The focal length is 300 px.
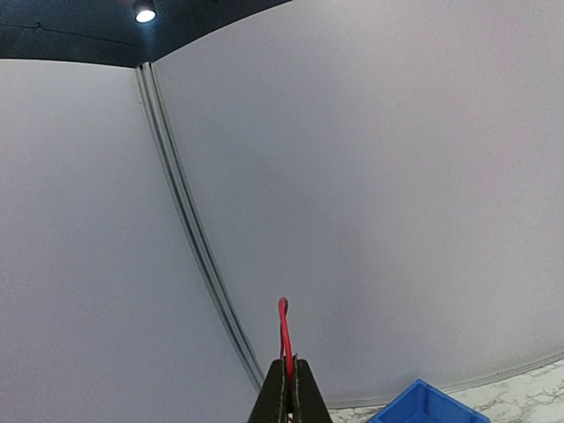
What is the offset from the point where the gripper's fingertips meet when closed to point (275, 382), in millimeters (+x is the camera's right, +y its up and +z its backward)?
(-4, 6, 17)

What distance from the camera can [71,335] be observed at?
0.313 meters

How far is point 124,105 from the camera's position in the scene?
0.485 meters

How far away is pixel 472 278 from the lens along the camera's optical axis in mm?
528

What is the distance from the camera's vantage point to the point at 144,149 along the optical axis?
1.728 ft

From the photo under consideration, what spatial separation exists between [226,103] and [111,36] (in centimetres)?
345.4

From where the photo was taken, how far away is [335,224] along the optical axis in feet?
1.825

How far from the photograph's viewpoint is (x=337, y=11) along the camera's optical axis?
43.1 cm

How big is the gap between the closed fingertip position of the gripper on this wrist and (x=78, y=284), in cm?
39.3

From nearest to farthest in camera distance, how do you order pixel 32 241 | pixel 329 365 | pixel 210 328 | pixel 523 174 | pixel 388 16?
pixel 32 241, pixel 388 16, pixel 523 174, pixel 210 328, pixel 329 365

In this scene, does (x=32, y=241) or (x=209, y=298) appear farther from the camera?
(x=209, y=298)

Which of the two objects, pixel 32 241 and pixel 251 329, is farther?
pixel 251 329

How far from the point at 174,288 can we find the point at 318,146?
1.250 ft

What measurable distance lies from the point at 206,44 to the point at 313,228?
41.6cm

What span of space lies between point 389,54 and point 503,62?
0.222 meters

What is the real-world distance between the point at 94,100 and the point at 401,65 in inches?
21.06

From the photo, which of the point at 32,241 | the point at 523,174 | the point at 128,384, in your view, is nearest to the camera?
the point at 32,241

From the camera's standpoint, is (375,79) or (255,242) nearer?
(375,79)

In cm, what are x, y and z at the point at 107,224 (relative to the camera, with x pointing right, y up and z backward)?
(-28.9, -1.1, -41.9)

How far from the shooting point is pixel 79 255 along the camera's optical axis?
0.358m

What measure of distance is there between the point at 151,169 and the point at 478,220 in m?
0.644

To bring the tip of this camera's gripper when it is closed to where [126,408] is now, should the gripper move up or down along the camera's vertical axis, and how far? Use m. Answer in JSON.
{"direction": "down", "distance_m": 0.240}

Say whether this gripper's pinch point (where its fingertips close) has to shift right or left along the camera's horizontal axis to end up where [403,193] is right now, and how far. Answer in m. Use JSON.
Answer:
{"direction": "right", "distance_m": 0.208}

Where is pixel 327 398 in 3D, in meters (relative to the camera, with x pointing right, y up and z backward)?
(0.110, -0.499, -0.711)

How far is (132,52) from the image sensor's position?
124.49 inches

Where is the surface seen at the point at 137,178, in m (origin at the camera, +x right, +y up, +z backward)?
(-0.279, 0.072, -0.500)

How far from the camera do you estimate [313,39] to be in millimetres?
456
